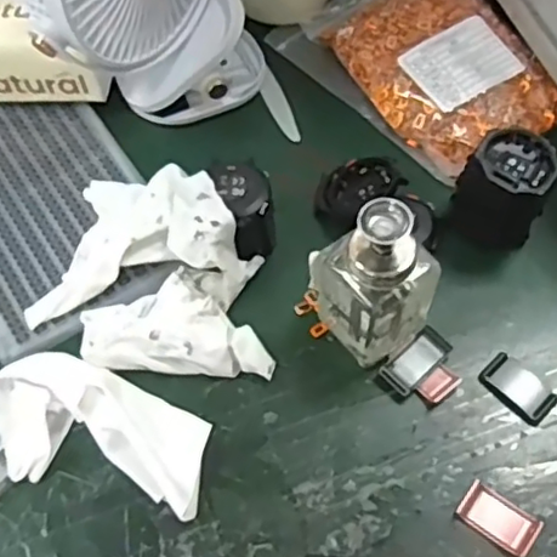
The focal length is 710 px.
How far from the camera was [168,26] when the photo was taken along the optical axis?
1.659 feet

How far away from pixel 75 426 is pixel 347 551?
17.8 centimetres

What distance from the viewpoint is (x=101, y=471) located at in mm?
423

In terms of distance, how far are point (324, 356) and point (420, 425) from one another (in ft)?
0.245

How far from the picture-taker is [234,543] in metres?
0.401

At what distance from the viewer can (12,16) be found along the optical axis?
0.525 metres

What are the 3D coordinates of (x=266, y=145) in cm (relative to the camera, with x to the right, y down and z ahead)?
(-0.7, -10.0, 54.2)

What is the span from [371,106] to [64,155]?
23.1 cm

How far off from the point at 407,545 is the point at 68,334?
0.805 feet

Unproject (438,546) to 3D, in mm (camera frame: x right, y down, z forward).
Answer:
(92, 152, 393)

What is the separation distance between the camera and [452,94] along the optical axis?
20.57 inches

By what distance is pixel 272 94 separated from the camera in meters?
0.559

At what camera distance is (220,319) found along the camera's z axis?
0.447 meters

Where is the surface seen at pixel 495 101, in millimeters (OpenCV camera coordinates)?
(162, -130, 520)

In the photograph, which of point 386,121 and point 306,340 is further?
point 386,121

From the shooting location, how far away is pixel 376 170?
1.614 ft

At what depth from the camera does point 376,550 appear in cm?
39.5

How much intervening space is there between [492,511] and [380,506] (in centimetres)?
6.4

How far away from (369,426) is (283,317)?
9.1 centimetres
